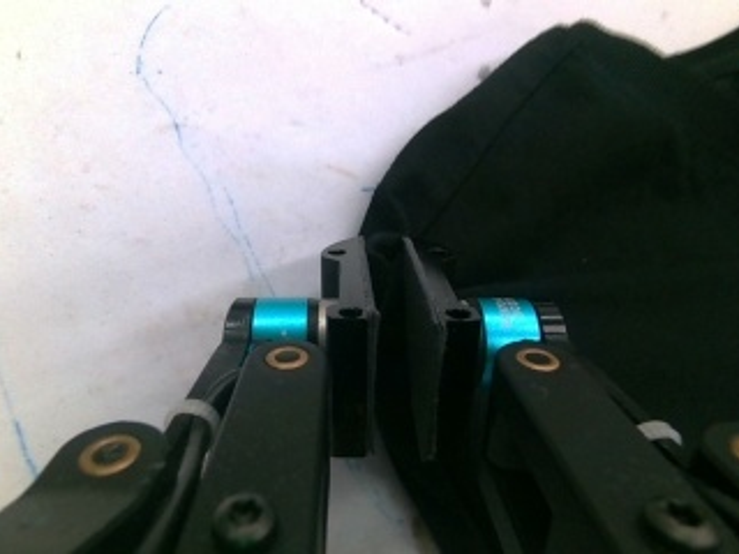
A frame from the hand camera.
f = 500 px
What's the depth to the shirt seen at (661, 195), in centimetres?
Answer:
Around 12.6 cm.
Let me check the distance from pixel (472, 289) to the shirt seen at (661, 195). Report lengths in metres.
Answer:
~0.060 m
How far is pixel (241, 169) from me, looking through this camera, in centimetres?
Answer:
Around 12.3 cm.
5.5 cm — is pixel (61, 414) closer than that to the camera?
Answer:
no
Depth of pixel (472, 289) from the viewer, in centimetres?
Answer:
That's 10.2 cm.
